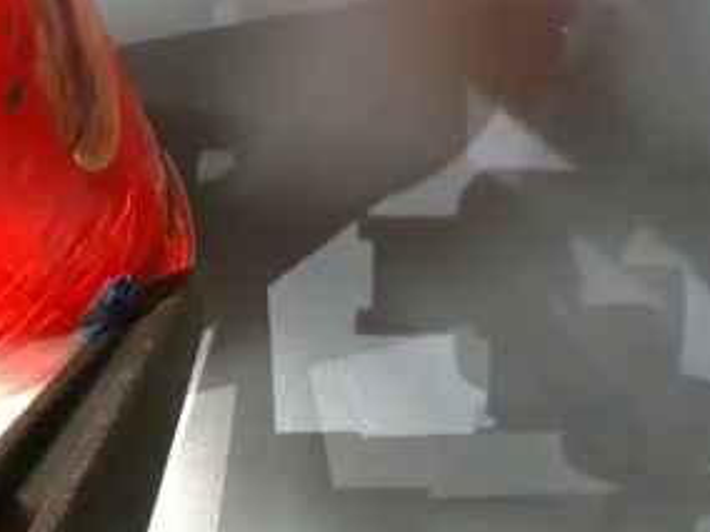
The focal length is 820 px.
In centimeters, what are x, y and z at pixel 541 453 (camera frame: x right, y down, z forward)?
(3.9, 3.9, 16.5)

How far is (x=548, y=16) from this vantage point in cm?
19.4

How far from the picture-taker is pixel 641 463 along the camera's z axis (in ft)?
0.544

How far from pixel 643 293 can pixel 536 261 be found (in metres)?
0.026

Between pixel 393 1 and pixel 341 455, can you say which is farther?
pixel 393 1

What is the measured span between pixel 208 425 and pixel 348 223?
0.050 meters

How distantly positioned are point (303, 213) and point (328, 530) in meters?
0.065

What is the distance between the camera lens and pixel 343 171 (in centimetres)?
18.0

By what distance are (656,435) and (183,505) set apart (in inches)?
3.86

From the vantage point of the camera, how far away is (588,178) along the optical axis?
0.183m

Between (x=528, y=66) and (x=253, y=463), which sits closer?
(x=253, y=463)

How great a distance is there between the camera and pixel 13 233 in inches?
3.50

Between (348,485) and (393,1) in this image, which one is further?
(393,1)

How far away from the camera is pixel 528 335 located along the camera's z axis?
0.564ft

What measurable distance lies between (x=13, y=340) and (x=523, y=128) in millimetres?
119

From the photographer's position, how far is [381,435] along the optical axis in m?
0.164

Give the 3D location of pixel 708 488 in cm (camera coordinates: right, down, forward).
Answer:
(7.6, 4.8, 16.5)

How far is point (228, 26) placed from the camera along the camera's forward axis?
18.8 centimetres

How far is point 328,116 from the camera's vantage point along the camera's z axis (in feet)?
0.601

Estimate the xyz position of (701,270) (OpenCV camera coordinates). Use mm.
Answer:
(79, 1, 178)

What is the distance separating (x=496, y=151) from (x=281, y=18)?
56mm
